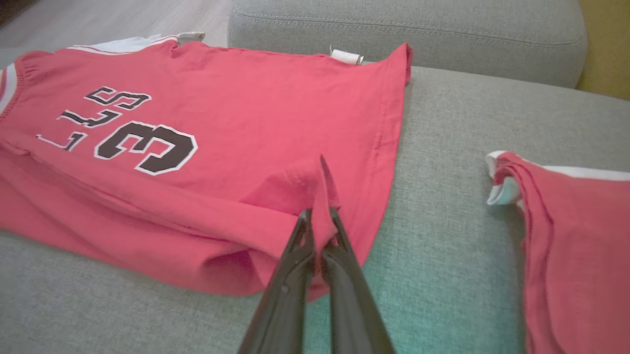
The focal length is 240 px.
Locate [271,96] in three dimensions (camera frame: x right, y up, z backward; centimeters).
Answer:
(-3.7, 8.6, -20.7)

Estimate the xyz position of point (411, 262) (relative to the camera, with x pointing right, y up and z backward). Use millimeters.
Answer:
(53, -36, -133)

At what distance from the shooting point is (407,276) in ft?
0.425

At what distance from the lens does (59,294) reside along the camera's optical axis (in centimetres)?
13.5

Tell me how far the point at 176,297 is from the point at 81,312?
0.188ft

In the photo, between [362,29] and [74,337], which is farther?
[362,29]

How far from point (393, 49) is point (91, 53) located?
0.372 metres

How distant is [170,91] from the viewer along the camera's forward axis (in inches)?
8.51

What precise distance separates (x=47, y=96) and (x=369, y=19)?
0.381 m

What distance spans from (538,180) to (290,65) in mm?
214

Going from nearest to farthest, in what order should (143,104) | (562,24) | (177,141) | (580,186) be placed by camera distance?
1. (580,186)
2. (177,141)
3. (143,104)
4. (562,24)

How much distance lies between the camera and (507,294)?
12.3cm

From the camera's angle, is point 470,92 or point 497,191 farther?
point 470,92

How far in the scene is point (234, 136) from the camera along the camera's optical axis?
7.03 inches

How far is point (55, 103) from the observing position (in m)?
0.214

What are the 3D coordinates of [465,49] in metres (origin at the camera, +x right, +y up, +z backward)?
(0.200, 0.196, -0.316)

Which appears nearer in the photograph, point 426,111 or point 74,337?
point 74,337

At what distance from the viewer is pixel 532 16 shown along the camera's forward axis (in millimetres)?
300

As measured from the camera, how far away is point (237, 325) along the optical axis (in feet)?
0.402

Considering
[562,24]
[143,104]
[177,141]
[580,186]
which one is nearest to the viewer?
[580,186]

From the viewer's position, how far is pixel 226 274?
0.121m

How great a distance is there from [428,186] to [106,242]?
0.635 ft

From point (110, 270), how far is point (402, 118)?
0.222m
